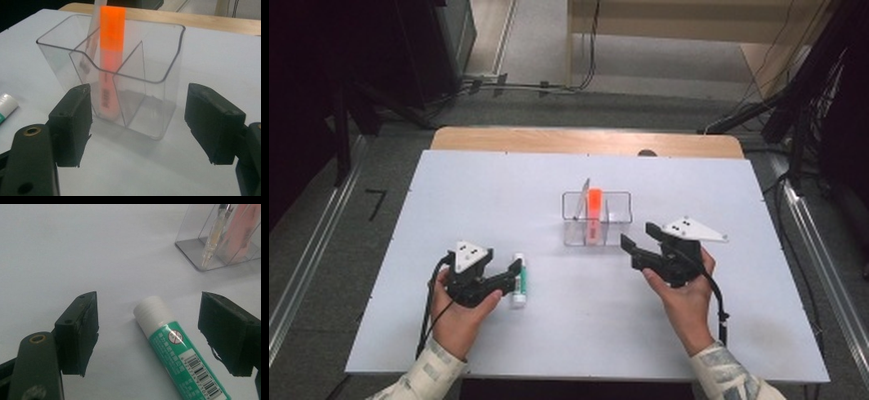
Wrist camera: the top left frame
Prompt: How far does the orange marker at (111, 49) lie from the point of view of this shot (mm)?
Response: approx. 176 mm

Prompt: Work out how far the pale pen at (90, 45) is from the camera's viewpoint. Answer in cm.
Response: approx. 17.2 cm

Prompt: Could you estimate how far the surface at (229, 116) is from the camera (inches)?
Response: approx. 2.8 in

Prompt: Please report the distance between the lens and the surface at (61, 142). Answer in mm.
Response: approx. 74 mm

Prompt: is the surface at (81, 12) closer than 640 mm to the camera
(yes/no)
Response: yes

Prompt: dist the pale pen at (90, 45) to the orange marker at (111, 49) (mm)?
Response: approx. 21 mm

